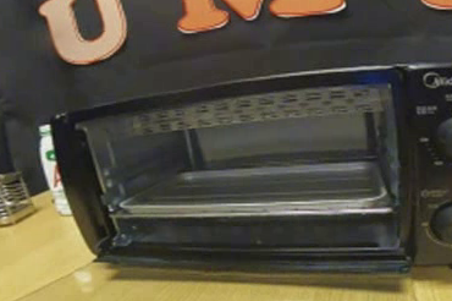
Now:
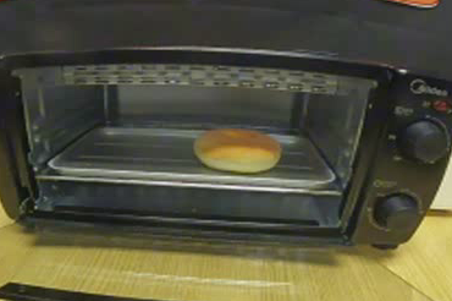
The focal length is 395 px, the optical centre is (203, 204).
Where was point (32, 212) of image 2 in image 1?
[111, 249]
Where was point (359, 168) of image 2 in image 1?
[408, 180]
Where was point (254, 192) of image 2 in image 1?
[310, 216]
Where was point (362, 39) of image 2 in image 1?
[438, 55]
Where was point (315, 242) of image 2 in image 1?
[380, 266]
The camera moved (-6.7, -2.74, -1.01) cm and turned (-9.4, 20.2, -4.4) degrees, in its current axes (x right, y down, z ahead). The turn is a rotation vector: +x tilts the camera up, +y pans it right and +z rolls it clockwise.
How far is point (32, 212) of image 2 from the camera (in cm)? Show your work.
In image 1: (111, 249)
Lens distortion: too large to triangulate
Depth by eye ≈ 31.9 cm
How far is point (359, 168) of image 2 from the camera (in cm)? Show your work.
In image 1: (408, 180)
Lens distortion: too large to triangulate
Depth by eye ≈ 26.6 cm
